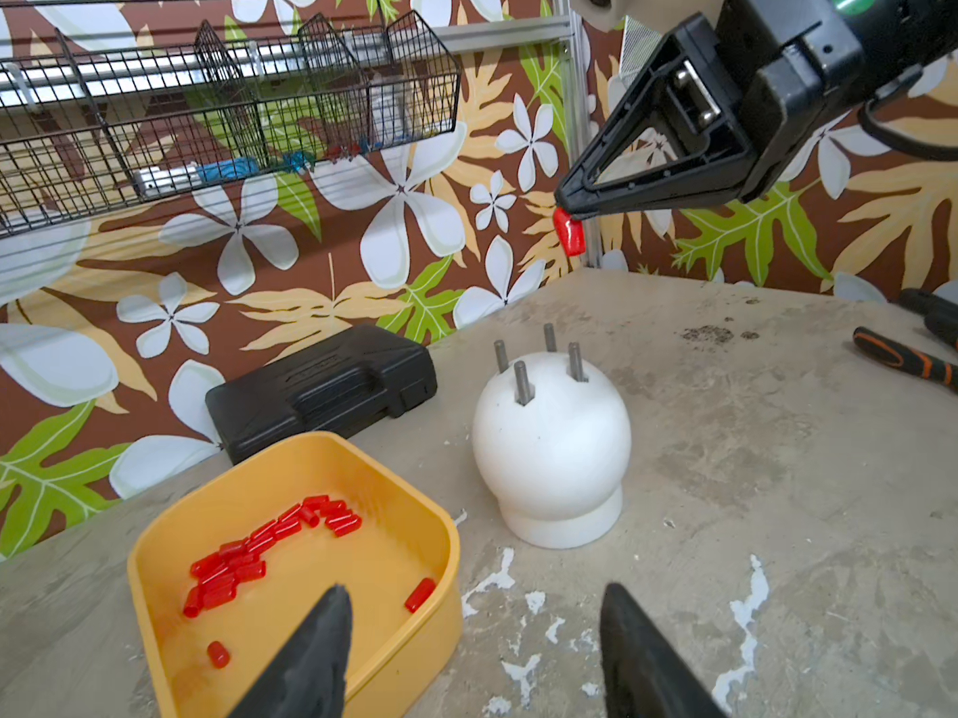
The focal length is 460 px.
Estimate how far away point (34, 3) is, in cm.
41.3
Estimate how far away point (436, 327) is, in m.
0.77
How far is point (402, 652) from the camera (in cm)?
23.0
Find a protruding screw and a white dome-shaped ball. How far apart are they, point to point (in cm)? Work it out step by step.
Protruding screw: pixel (526, 393), depth ≈ 30.1 cm
White dome-shaped ball: pixel (553, 449), depth ≈ 29.0 cm
Gap across the image ≈ 3.7 cm
Depth gap = 30.1 - 29.0 = 1.1 cm
Total distance = √(gap across the image² + depth gap²) = √(3.7² + 1.1²) = 3.9 cm
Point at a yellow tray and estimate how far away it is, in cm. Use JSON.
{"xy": [404, 548], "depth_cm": 34.8}
